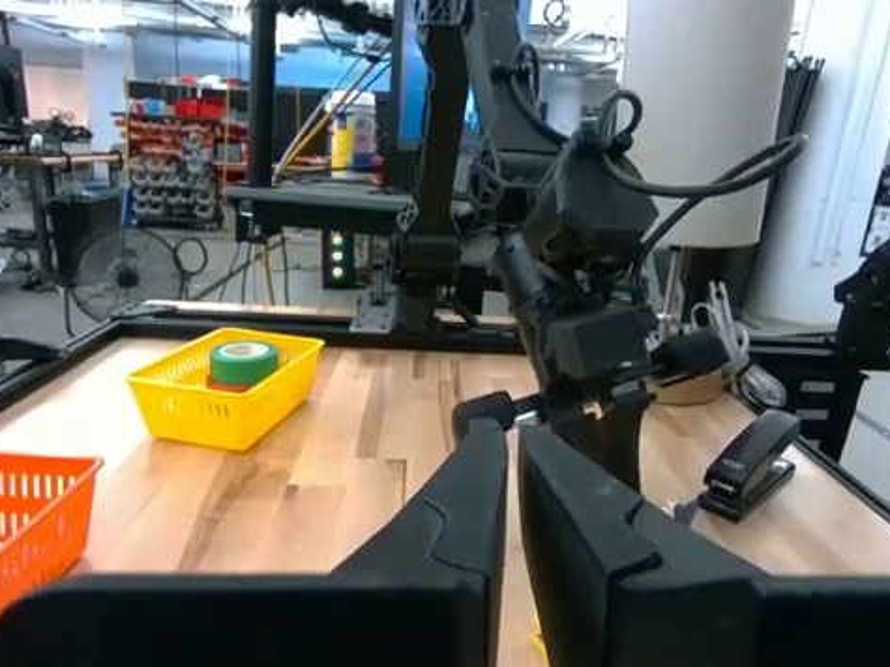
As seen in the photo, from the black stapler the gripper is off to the left.
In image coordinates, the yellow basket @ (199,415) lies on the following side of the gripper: left.
